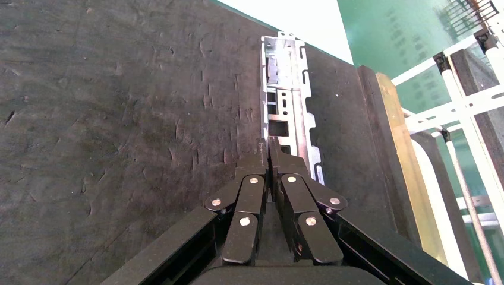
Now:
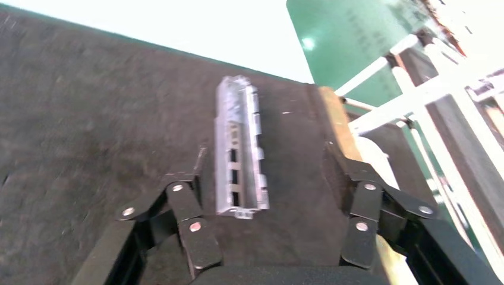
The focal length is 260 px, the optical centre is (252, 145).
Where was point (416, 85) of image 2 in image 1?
[467, 93]
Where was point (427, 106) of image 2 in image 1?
[476, 116]
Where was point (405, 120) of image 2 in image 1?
[441, 131]
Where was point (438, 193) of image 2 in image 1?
[468, 213]
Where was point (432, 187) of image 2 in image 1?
[461, 205]
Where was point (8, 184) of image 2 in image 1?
[12, 123]
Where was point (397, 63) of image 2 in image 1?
[448, 66]
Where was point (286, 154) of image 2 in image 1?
[335, 141]
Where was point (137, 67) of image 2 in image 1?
[180, 14]
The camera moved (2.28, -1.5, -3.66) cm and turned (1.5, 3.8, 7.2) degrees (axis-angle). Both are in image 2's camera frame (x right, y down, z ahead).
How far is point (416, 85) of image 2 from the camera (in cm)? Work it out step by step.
Match in image 1: (467, 93)
Lens distortion: small
Without the rotation = (467, 93) rotated by (-1.5, -3.8, -7.2) degrees = (431, 78)
Parallax in x = 431 - 416 = 15 px
Pixels from centre = 431 - 252 = 179 px
Depth = (focal length * move right - pixels from centre * move ahead) / parallax = (260 * 2.28 - 179 * (-3.66)) / 15 = (592.8 - (-655.14)) / 15 = 1247.94 / 15 = 83.2 cm
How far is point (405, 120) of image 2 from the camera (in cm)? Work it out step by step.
Match in image 1: (441, 131)
Lens distortion: small
Without the rotation = (441, 131) rotated by (-1.5, -3.8, -7.2) degrees = (413, 117)
Parallax in x = 413 - 405 = 8 px, too small to triangulate
Depth ≈ 144.5 cm
